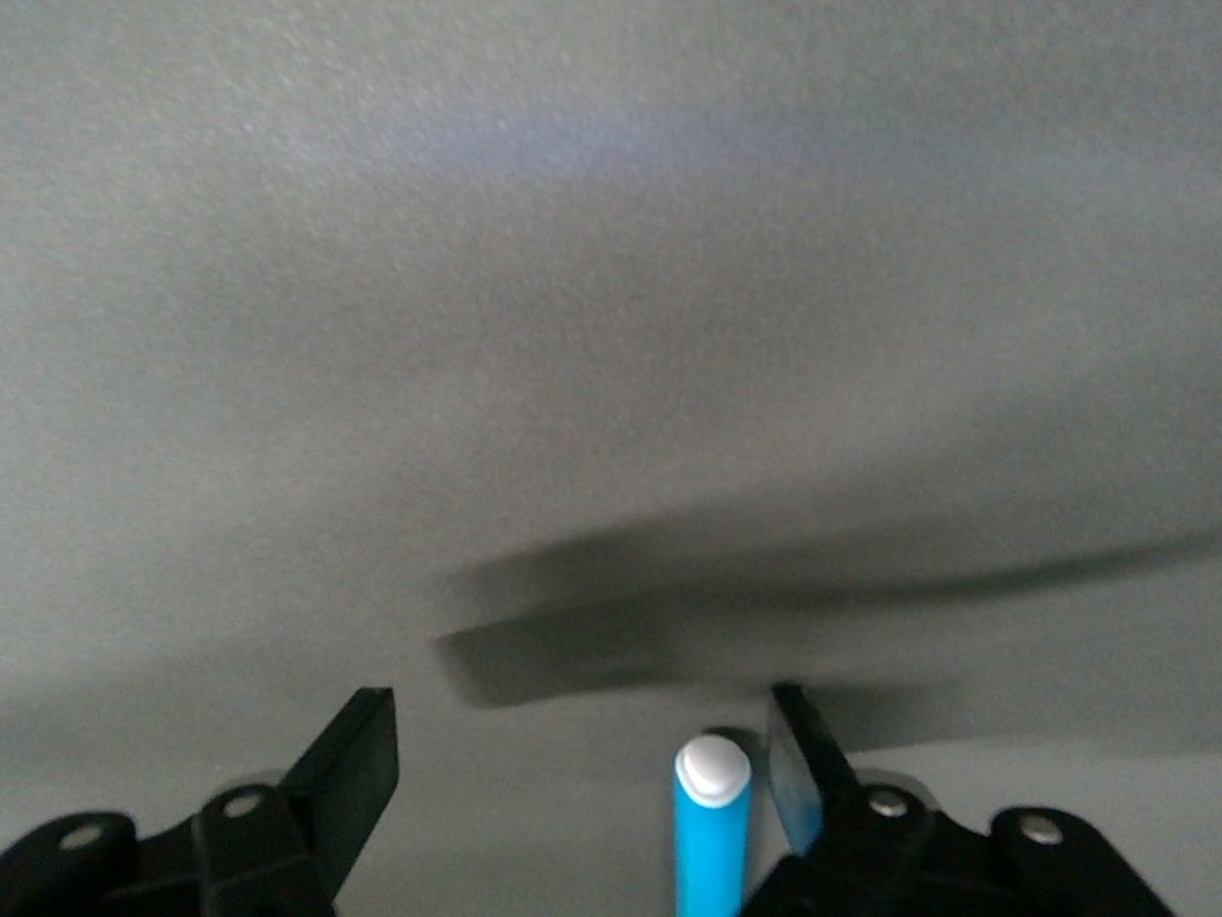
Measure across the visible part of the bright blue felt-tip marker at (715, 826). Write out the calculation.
Physical size ≈ 1.4 cm
Edge pixels: (676, 826), (747, 826)
Size in pixels = 747 − 676 = 71 px
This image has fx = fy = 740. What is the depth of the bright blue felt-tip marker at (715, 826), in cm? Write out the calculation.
Distance from the camera = focal length × physical size ÷ size in pixels = 740 × 1.4 ÷ 71 = 14.6 cm
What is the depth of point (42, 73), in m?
0.100
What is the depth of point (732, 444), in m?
0.109
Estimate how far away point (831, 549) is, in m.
0.115
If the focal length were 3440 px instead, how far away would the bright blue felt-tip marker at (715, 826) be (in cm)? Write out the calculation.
Distance from the camera = focal length × physical size ÷ size in pixels = 3440 × 1.4 ÷ 71 = 67.8 cm
